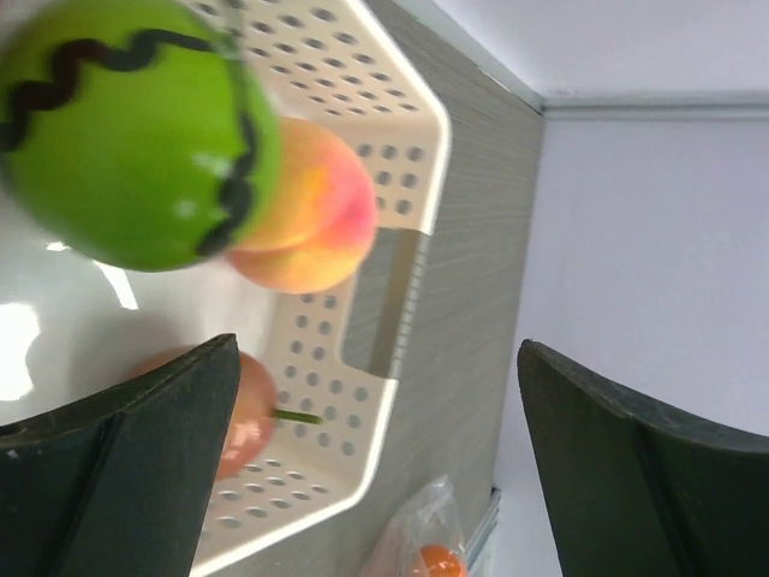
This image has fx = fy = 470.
Prompt: Along the tool's pointing axis, how far past the tip is the peach at pixel x=321, y=173? Use a full sentence.
Response: Moving straight along its axis, the tool tip reaches the level of the peach at pixel x=321, y=173 after 0.074 metres.

Prompt: left shift needed to align gripper with the peach at pixel x=321, y=173? Reply YES or NO.
Response: YES

